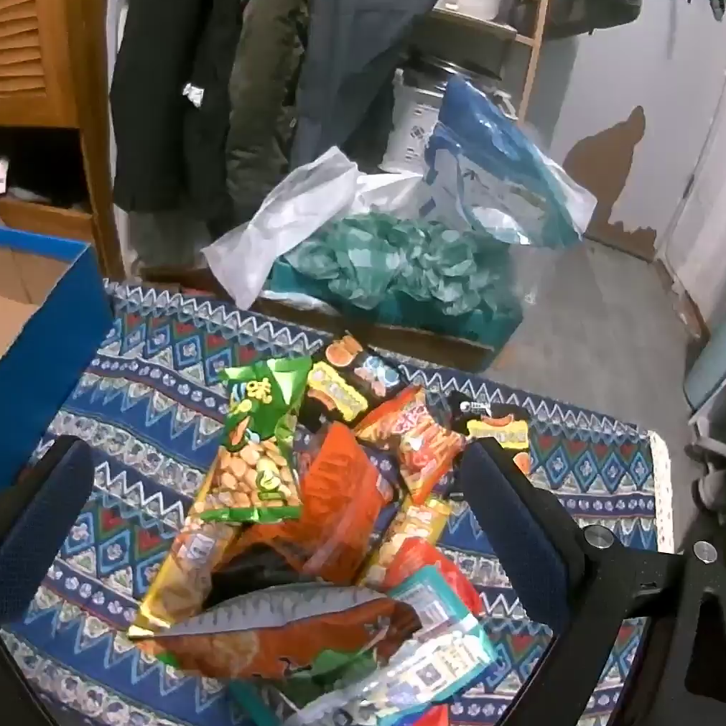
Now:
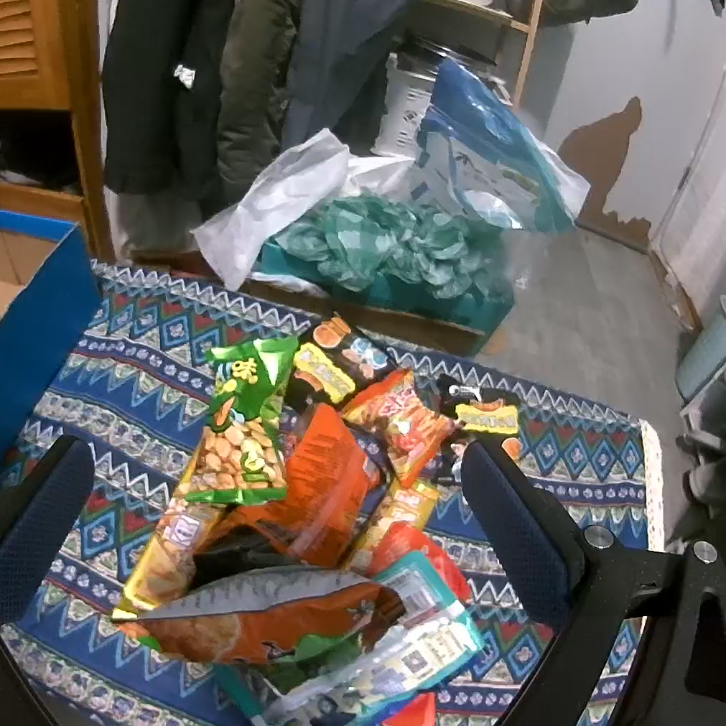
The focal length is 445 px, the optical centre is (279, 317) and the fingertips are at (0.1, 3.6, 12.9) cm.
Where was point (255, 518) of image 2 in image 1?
[270, 536]
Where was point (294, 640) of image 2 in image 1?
[311, 656]
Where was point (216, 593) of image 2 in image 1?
[233, 610]
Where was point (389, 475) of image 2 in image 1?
[402, 491]
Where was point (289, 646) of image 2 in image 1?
[306, 661]
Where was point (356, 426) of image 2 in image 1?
[369, 443]
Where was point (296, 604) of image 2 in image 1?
[313, 621]
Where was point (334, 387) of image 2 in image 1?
[347, 405]
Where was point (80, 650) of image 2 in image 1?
[96, 666]
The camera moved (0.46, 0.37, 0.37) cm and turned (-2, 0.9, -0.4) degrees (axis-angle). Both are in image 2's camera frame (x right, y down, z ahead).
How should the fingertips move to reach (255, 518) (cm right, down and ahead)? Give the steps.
In image 1: (270, 536)
Lens distortion: too large to triangulate
Depth by eye ≈ 26.7 cm
Right of the camera ≈ -1.6 cm
Down from the camera ≈ 13.0 cm
From the fingertips = (right, down, depth) − fingertips = (-1.6, 13.0, 26.7) − (0.1, 3.6, 12.9) = (-1.7, 9.4, 13.8) cm
If I closed now, would that point be between the fingertips? no
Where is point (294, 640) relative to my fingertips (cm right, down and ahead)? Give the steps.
In image 1: (311, 656)
Lens distortion: too large to triangulate
Depth by eye ≈ 18.8 cm
Right of the camera ≈ 0.8 cm
Down from the camera ≈ 17.0 cm
From the fingertips = (right, down, depth) − fingertips = (0.8, 17.0, 18.8) − (0.1, 3.6, 12.9) = (0.7, 13.4, 5.9) cm
If I closed now, would that point be between the fingertips? no
